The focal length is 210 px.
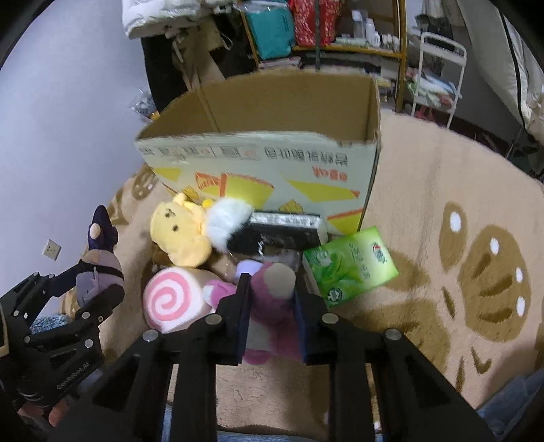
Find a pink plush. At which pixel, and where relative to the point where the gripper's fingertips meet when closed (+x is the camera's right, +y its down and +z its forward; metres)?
[268,299], offset (-0.002, 0.000, -0.029)

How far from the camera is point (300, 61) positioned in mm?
740

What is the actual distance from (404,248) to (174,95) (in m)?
1.061

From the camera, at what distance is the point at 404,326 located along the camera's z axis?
0.151m

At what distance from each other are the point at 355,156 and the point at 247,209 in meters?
0.114

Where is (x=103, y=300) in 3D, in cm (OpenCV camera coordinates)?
(-13.4, 6.0, 12.1)

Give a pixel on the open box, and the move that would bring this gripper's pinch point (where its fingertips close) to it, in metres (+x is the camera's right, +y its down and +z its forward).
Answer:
(272, 163), offset (0.000, -0.082, 0.020)

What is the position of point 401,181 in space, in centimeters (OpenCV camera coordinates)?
(16.9, -5.7, 23.0)

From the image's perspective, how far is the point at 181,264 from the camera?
193 mm

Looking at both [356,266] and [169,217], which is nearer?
[356,266]

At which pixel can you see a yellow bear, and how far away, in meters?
[180,234], 0.195 meters

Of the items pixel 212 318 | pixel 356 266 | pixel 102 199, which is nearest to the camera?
pixel 212 318

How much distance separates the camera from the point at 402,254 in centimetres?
18.6

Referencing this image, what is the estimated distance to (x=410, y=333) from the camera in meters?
0.145

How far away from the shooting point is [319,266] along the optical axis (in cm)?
16.5

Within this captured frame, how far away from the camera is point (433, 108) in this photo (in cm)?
72.7

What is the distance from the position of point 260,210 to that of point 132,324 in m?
0.219

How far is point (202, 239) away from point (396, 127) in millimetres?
353

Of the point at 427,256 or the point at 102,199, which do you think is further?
the point at 102,199

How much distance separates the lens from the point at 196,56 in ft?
2.282

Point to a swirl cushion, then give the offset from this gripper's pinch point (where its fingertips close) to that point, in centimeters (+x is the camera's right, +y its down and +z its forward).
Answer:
(169,299), offset (-9.0, 2.9, 3.2)
